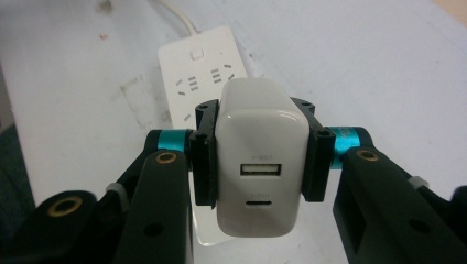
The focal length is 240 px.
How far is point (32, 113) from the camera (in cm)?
30.4
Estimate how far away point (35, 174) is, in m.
0.275
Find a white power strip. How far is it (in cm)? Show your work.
Pixel: (199, 59)
Opposite edges: (167, 91), (242, 66)
Size in the image = sqrt((242 - 167)**2 + (91 - 66)**2) = 79 px
True size ~ 8.3 cm
Depth = focal length * true size / size in the image = 240 * 8.3 / 79 = 25.2 cm
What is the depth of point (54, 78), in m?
0.316
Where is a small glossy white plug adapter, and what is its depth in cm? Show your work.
Pixel: (261, 125)
Opposite edges: (218, 157), (304, 157)
Size in the image = 304 - 218 = 86 px
True size ~ 3.1 cm
Depth = focal length * true size / size in the image = 240 * 3.1 / 86 = 8.7 cm
